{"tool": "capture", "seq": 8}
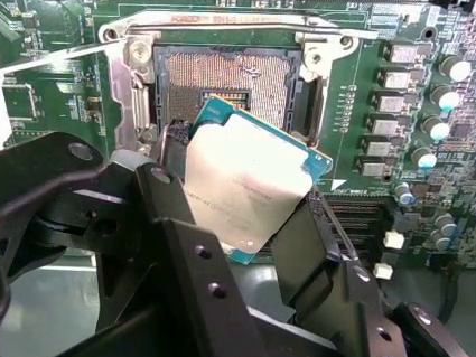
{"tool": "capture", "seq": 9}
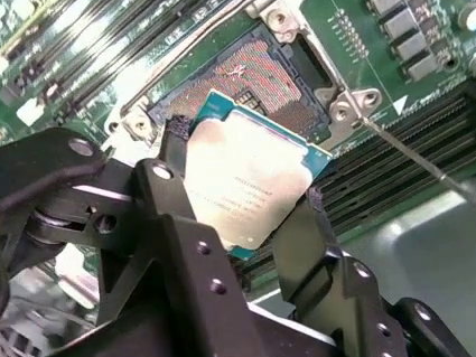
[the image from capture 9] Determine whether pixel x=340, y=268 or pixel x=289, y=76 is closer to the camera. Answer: pixel x=340, y=268
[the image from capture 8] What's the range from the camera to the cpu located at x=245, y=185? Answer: 14.9 centimetres
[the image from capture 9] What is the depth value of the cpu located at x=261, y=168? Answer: 14.6 centimetres
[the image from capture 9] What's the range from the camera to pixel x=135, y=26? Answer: 17.0 centimetres
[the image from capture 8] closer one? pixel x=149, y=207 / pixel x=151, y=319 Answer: pixel x=151, y=319
